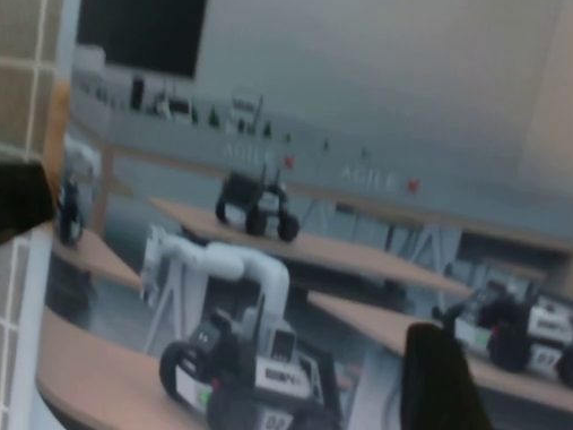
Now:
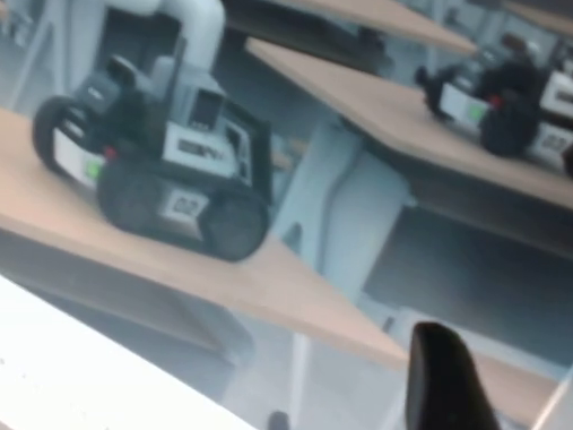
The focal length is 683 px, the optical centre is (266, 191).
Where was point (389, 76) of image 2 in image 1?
[412, 313]
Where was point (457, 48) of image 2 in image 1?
[458, 291]
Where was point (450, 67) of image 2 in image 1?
[456, 305]
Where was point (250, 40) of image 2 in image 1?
[310, 293]
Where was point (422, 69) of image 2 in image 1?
[436, 308]
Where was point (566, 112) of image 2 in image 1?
[548, 335]
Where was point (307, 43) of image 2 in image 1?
[351, 295]
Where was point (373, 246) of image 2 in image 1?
out of view
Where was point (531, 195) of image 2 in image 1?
[538, 402]
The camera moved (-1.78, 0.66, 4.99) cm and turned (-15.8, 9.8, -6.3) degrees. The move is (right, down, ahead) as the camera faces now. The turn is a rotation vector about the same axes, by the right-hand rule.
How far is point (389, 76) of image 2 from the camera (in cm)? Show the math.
Match in image 1: (412, 313)
Lens distortion: small
Corrected for the turn = (412, 313) rotated by (15.8, -9.8, 6.3) degrees = (288, 131)
Shift in x = 288 - 389 = -101 px
Pixels from centre = 288 - 266 = 22 px
Depth = (focal length × move right - pixels from centre × move ahead) / shift = (683 × (-1.78) - 22 × 4.99) / (-101) = (-1215.74 - 109.78) / (-101) = -1325.52 / (-101) = 13.1 cm
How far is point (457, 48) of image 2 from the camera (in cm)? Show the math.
Match in image 1: (458, 291)
Lens distortion: small
Corrected for the turn = (458, 291) rotated by (15.8, -9.8, 6.3) degrees = (334, 115)
Shift in x = 334 - 457 = -123 px
Pixels from centre = 334 - 266 = 68 px
Depth = (focal length × move right - pixels from centre × move ahead) / shift = (683 × (-1.78) - 68 × 4.99) / (-123) = (-1215.74 - 339.32) / (-123) = -1555.06 / (-123) = 12.6 cm
